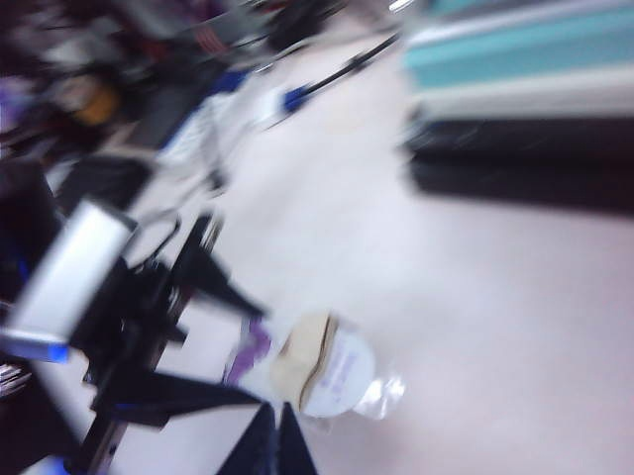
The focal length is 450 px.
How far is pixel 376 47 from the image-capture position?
1.692 feet

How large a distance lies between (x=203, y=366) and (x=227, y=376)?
0.560ft

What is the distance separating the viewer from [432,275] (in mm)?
309

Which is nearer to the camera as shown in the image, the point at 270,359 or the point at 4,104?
the point at 270,359

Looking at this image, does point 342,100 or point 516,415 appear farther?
point 342,100

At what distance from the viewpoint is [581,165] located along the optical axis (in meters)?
0.252

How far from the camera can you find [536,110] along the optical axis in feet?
0.861

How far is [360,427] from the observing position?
11.05 inches

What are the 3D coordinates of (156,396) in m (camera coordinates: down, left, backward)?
(0.085, 0.089, -0.241)

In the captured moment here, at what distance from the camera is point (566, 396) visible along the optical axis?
0.733 ft

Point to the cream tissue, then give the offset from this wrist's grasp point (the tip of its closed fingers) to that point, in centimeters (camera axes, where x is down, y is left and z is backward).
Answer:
[303,361], offset (2.3, 0.0, -12.0)

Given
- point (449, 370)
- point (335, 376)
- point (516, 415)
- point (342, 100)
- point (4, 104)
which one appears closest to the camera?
point (335, 376)

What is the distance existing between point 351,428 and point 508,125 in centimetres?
21.2

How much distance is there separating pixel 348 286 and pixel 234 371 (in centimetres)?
13.1

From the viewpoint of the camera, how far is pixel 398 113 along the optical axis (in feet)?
1.420

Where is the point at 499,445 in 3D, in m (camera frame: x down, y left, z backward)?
(0.106, -0.090, -0.229)

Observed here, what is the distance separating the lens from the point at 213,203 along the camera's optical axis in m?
0.563

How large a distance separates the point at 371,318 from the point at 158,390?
0.484 ft
